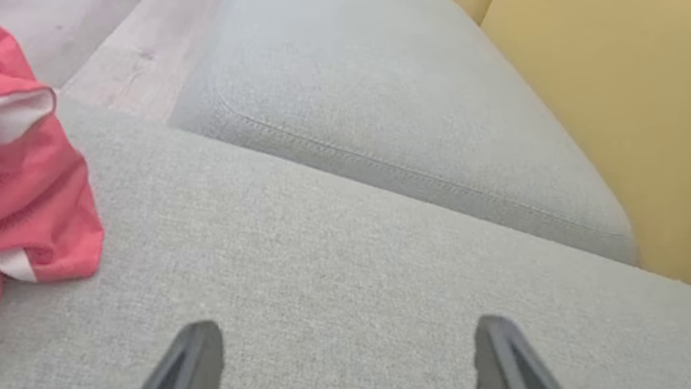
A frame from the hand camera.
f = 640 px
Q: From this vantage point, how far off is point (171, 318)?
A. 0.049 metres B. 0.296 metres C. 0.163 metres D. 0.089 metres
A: B
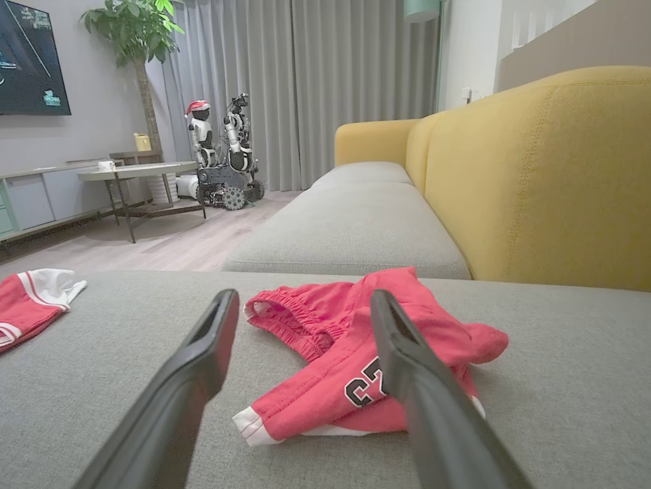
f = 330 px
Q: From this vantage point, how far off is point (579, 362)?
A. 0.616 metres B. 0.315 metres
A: B
